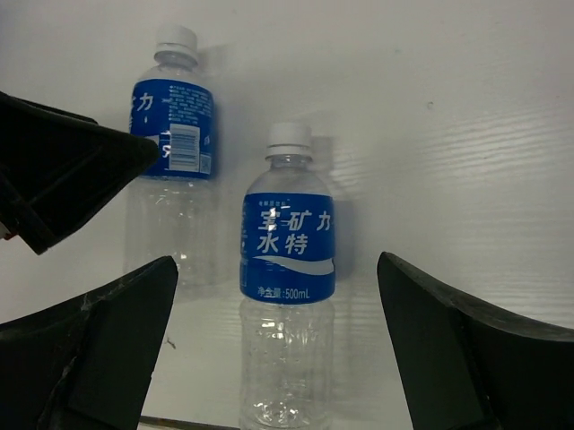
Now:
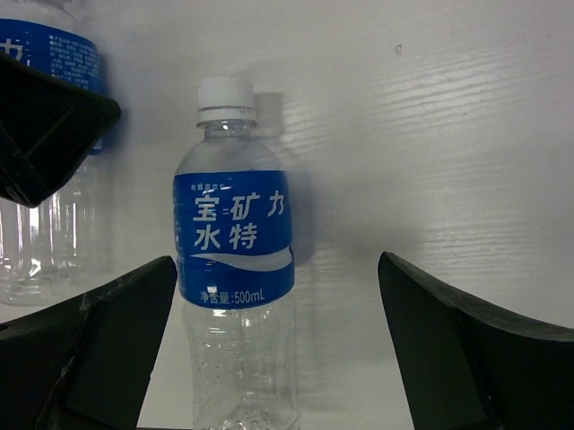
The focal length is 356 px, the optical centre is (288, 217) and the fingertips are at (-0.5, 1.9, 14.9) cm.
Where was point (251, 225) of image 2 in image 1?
[303, 235]
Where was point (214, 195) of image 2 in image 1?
[276, 210]
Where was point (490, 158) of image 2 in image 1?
[508, 195]
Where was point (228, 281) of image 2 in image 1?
[281, 279]
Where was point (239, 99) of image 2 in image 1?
[299, 139]
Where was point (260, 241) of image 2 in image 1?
[309, 249]
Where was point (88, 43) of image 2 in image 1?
[201, 89]
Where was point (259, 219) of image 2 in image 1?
[310, 232]
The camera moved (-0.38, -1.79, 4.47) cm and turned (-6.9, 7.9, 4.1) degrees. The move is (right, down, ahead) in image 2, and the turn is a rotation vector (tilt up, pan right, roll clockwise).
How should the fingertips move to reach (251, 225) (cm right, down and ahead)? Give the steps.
In image 1: (303, 235)
Lens distortion: small
Without the rotation = (303, 235) rotated by (6.9, -7.9, -4.1) degrees = (253, 193)
Parallax in y = 193 − 225 = -32 px
Pixels from centre = 193 − 217 = -24 px
Depth = (focal length × move down − pixels from centre × move ahead) / parallax = (356 × (-1.79) − (-24) × 4.47) / (-32) = (-637.24 − (-107.28)) / (-32) = -529.96 / (-32) = 16.6 cm
Right of the camera = (x − centre x) × depth / focal length = (251 − 288) × 16.6 / 356 = -1.7 cm
Down from the camera = (y − centre y) × depth / focal length = (225 − 217) × 16.6 / 356 = 0.4 cm
Offset = (right, down, depth) − fingertips = (-1.7, 0.4, 16.6) − (-0.5, 1.9, 14.9) = (-1.2, -1.5, 1.7) cm
Between the fingers? no
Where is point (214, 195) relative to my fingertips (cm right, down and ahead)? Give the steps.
In image 1: (276, 210)
Lens distortion: small
Without the rotation = (276, 210) rotated by (6.9, -7.9, -4.1) degrees = (224, 169)
Parallax in y = 169 − 195 = -26 px
Pixels from centre = 169 − 217 = -48 px
Depth = (focal length × move down − pixels from centre × move ahead) / parallax = (356 × (-1.79) − (-48) × 4.47) / (-26) = (-637.24 − (-214.56)) / (-26) = -422.68 / (-26) = 16.3 cm
Right of the camera = (x − centre x) × depth / focal length = (214 − 288) × 16.3 / 356 = -3.4 cm
Down from the camera = (y − centre y) × depth / focal length = (195 − 217) × 16.3 / 356 = -1.0 cm
Offset = (right, down, depth) − fingertips = (-3.4, -1.0, 16.3) − (-0.5, 1.9, 14.9) = (-2.9, -2.9, 1.4) cm
Between the fingers? no
